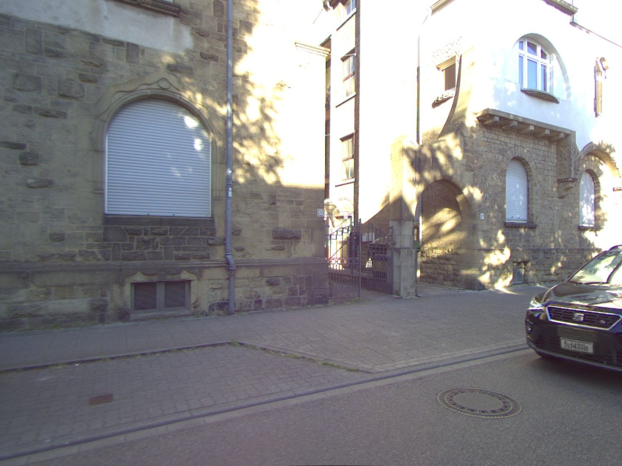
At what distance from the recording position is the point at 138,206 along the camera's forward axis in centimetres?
710

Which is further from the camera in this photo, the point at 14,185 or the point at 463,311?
the point at 463,311

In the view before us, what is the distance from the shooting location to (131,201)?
7.07m

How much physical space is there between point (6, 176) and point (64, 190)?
0.74 meters

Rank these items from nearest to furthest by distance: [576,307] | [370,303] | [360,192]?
1. [576,307]
2. [370,303]
3. [360,192]

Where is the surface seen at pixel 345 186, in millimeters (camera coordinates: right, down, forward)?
(1662, -2081, 17992)

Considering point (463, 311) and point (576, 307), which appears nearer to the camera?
point (576, 307)

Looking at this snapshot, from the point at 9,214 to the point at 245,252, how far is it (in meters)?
3.70

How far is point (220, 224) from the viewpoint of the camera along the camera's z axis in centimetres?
753

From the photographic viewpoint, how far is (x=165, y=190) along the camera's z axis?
7279mm

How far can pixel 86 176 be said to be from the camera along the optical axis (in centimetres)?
660

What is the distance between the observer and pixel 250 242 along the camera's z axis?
782 centimetres

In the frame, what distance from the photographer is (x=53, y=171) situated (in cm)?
638

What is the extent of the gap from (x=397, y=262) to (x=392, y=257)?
0.20 metres

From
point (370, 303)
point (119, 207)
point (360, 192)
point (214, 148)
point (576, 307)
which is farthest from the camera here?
point (360, 192)

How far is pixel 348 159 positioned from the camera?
1977 centimetres

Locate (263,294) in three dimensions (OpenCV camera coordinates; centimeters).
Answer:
(-95, 120, 783)

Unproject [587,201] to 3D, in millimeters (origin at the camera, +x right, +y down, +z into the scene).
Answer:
(10603, -1151, 14044)

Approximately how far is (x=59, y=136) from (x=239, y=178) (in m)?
2.95

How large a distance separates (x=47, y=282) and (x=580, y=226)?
615 inches

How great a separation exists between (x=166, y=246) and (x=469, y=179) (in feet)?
27.0

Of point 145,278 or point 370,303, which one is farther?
point 370,303

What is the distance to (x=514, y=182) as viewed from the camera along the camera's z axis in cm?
1200
